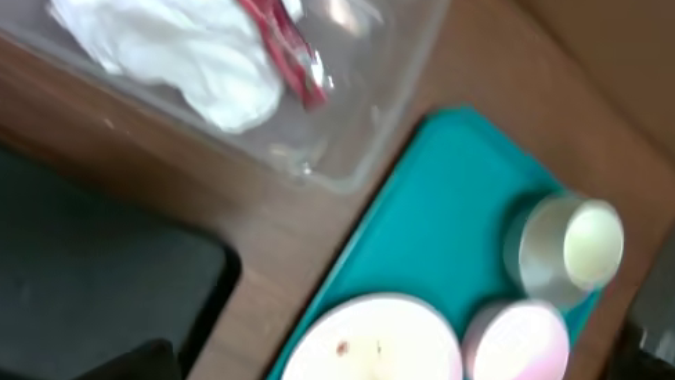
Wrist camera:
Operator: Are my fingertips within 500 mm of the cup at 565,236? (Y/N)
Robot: Y
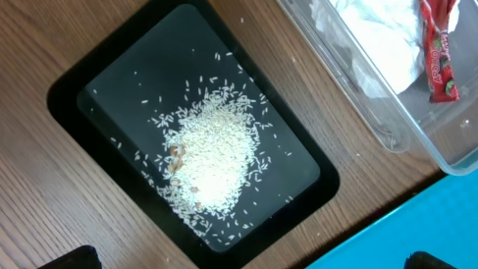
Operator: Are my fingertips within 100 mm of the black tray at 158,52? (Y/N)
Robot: N
